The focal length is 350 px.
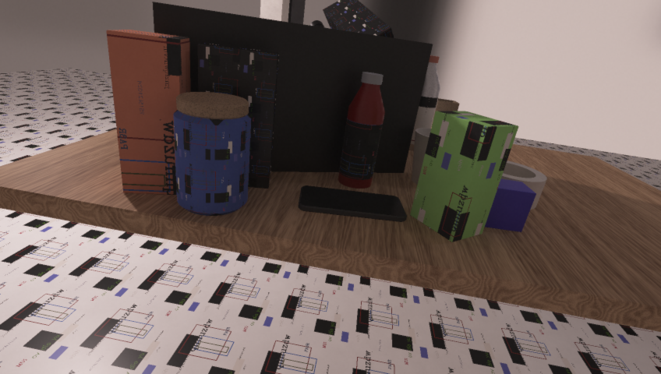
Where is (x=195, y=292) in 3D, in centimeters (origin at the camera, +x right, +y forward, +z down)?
(-50.5, 132.4, 39.4)

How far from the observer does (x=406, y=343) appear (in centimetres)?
123.2

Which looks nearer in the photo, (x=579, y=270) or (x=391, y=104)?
(x=579, y=270)

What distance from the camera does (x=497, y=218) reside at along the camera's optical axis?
0.476 meters

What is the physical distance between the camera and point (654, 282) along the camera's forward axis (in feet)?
1.334

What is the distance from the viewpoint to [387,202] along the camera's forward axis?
0.496m

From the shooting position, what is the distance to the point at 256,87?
1.470ft

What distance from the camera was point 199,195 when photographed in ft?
1.300

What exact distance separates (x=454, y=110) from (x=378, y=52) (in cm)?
121.1

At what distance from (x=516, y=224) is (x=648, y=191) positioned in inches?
19.52

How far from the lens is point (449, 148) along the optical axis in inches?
16.49

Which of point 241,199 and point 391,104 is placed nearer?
point 241,199

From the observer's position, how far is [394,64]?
556 mm

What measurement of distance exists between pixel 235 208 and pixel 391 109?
0.311 metres

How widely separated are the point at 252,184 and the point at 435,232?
0.255m

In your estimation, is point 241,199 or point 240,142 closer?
point 240,142

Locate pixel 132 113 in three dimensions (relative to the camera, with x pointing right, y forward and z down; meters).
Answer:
(-0.224, 0.402, -0.083)
